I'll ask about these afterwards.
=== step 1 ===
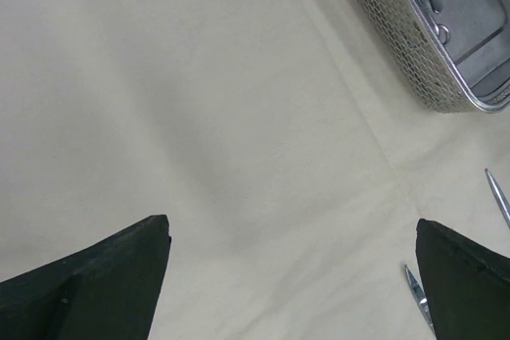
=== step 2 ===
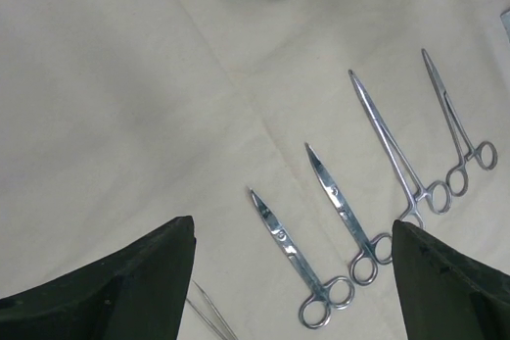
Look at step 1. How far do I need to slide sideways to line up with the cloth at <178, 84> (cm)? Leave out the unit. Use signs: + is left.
+8.6
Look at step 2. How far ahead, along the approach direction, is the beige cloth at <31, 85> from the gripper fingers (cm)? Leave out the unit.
11.2
